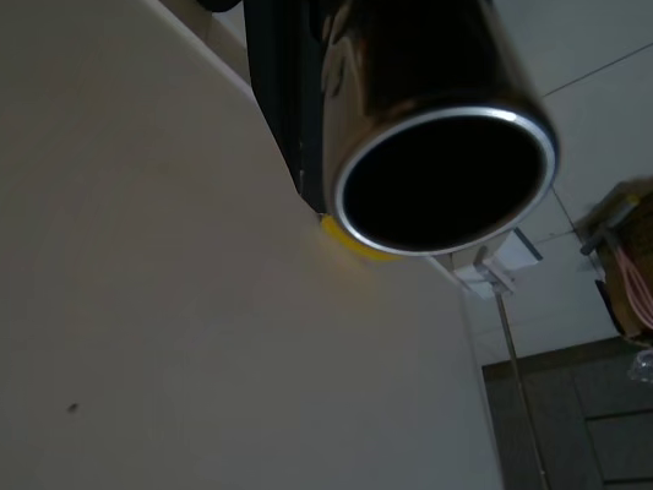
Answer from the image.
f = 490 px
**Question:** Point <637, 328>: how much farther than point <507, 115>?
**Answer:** Approximately 1.045 m.

